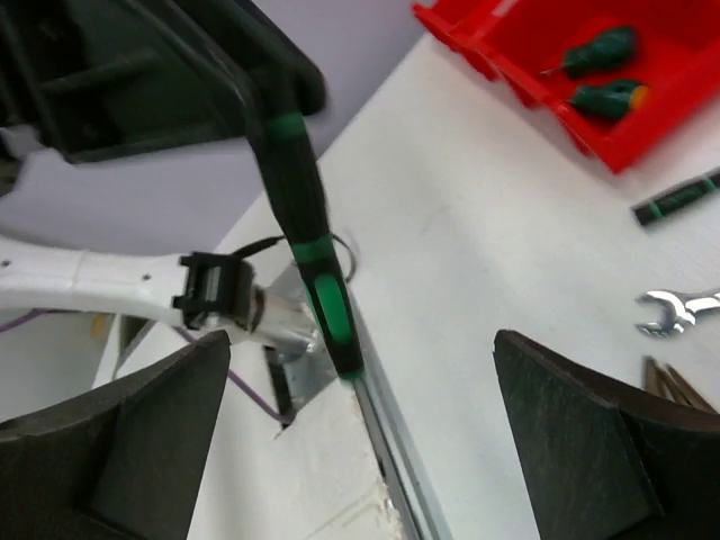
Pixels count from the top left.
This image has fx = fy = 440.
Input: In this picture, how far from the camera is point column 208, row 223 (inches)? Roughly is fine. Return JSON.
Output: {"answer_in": 31}
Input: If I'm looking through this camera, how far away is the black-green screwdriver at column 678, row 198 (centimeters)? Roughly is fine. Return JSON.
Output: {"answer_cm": 31}
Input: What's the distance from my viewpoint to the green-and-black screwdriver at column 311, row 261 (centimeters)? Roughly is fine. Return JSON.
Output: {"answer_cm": 13}
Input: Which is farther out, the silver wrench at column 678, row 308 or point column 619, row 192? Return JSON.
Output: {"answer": "point column 619, row 192"}
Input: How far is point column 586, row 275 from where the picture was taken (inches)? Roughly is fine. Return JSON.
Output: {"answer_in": 14}
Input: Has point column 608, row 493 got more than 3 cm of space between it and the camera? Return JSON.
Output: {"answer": true}
